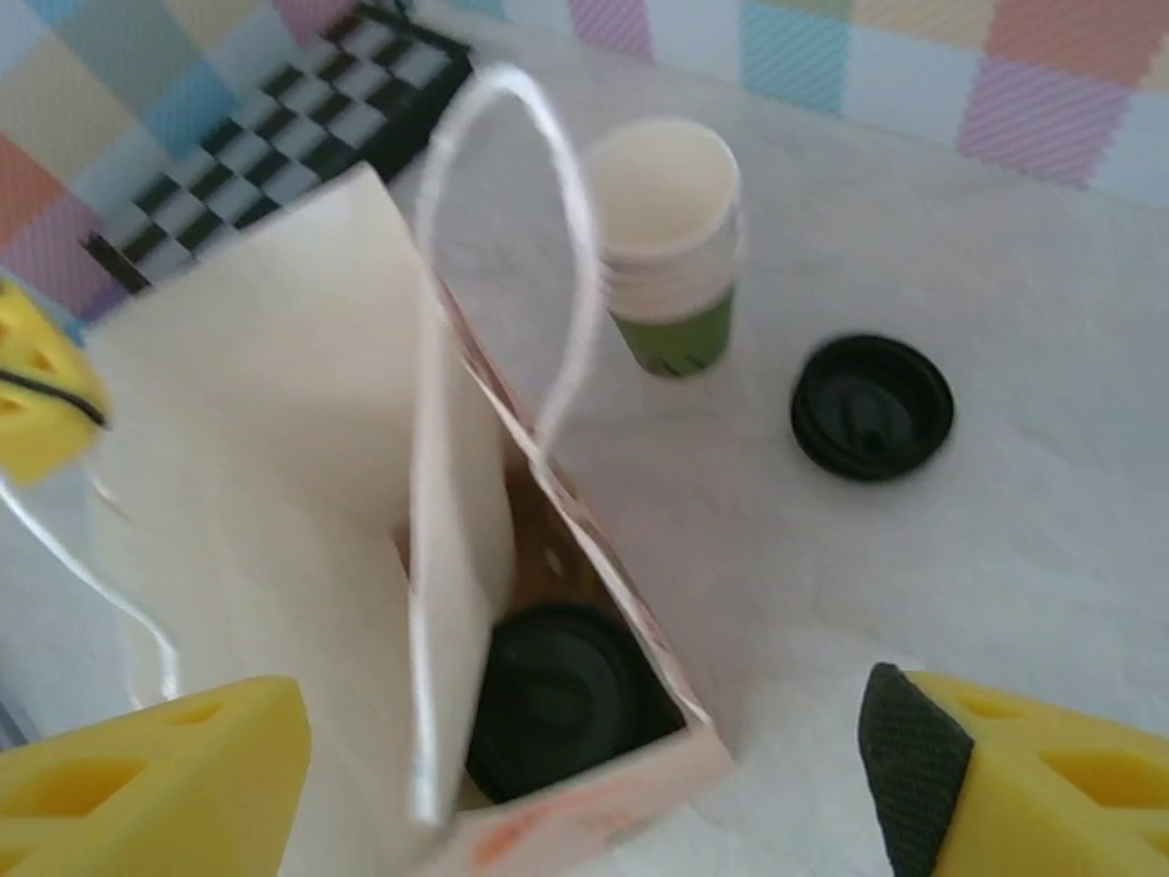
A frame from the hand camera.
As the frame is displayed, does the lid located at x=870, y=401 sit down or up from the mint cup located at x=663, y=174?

down

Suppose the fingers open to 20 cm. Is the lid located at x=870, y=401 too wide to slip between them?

no

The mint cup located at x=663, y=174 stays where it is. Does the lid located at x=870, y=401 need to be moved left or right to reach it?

left

